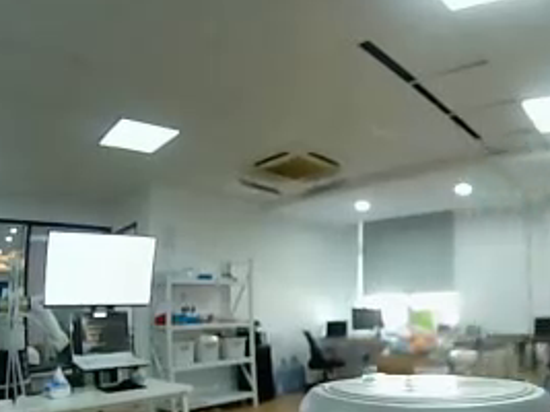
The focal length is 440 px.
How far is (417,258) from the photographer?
17.811 ft

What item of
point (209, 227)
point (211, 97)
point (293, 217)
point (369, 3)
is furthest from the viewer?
point (293, 217)

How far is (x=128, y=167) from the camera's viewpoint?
458.3 centimetres

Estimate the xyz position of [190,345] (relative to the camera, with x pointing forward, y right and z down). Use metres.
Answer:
(4.525, -0.965, 1.405)

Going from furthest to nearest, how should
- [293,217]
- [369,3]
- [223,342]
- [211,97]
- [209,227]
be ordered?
[293,217] → [209,227] → [223,342] → [211,97] → [369,3]

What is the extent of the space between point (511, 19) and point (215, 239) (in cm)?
416.8

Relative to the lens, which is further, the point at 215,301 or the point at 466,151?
the point at 215,301

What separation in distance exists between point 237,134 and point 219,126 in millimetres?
236

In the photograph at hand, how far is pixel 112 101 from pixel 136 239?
1.49 meters

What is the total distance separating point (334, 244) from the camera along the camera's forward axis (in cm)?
635.8

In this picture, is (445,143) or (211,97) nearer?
(211,97)

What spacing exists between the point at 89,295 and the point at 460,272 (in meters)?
4.39

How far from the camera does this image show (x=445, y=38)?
2358 mm

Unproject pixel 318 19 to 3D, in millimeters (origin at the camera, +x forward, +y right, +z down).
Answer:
(2359, 155, -1073)

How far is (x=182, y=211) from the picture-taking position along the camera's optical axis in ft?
17.28

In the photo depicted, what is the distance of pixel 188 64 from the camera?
2.83 metres

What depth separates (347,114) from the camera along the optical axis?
3482 mm

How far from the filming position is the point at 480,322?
466.4 cm

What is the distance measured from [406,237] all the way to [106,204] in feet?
13.56

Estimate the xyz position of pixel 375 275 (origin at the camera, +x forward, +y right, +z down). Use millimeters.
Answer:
(5764, 1371, 939)

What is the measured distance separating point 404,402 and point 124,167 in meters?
4.83

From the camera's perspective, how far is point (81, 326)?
6.746ft

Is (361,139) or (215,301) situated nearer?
(361,139)
